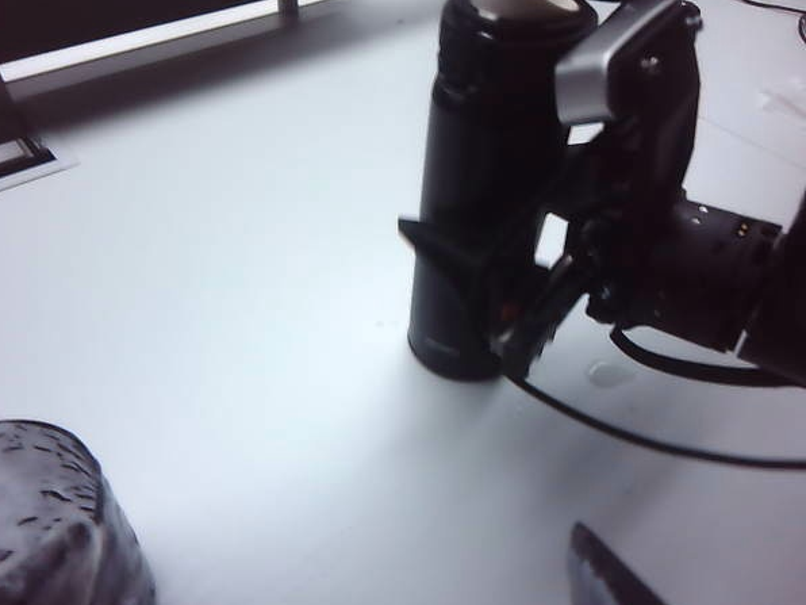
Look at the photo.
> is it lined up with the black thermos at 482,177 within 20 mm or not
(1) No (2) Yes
(1)
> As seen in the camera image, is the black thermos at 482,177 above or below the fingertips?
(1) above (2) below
(1)
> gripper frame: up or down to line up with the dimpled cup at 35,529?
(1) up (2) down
(2)
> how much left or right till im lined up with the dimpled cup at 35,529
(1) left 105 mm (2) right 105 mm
(1)
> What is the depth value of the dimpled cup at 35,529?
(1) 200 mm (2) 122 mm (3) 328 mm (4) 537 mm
(1)
